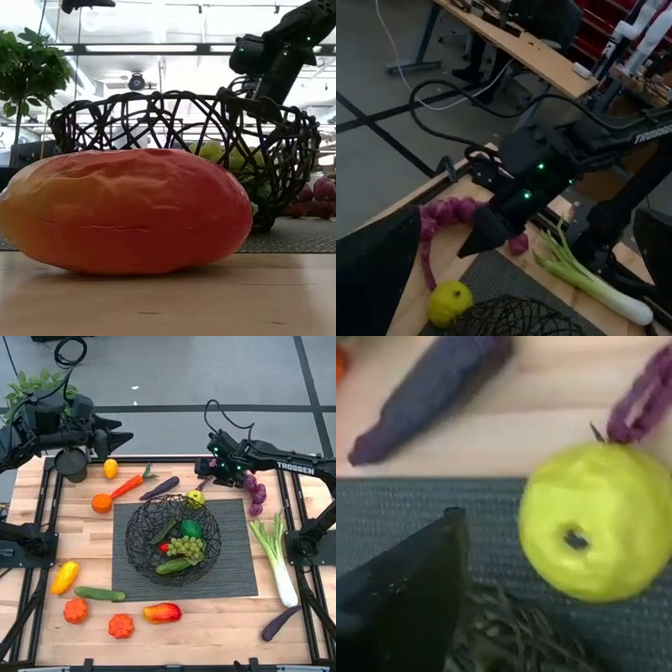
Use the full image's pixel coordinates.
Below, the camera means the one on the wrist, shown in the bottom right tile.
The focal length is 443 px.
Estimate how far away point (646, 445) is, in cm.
23.7
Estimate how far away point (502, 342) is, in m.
0.241
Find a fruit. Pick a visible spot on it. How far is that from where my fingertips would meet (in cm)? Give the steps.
Where the fingertips would meet: pixel (592, 525), depth: about 10.9 cm
Fruit: pixel (600, 522), depth: about 18.8 cm
Forward = object depth - fingertip depth = 18.8 - 10.9 = 7.9 cm
Right of the fingertips: about 1.1 cm
Down from the fingertips: about 1.2 cm
Total distance = sqrt(forward^2 + right^2 + down^2) = sqrt(7.9^2 + 1.1^2 + 1.2^2) = 8.1 cm
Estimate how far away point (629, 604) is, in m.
0.252
